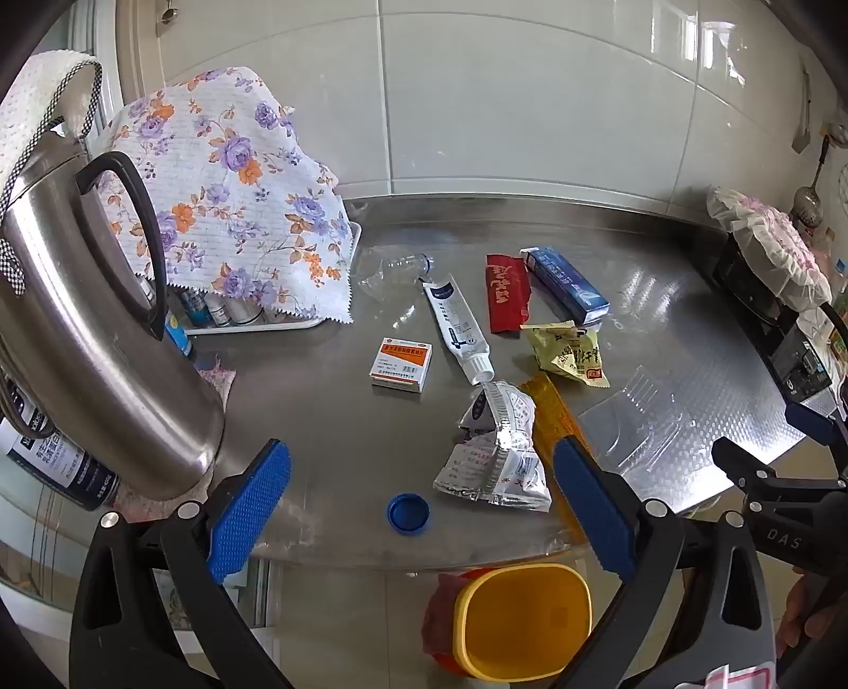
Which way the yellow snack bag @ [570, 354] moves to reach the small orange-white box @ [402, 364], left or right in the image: left.
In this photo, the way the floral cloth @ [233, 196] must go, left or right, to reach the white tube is right.
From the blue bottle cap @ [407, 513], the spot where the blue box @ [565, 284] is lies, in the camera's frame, 18.8 cm right, 20.2 cm up and 14.9 cm forward.
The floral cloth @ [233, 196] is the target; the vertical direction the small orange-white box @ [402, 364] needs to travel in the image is up.
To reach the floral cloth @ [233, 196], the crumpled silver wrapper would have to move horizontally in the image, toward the left.
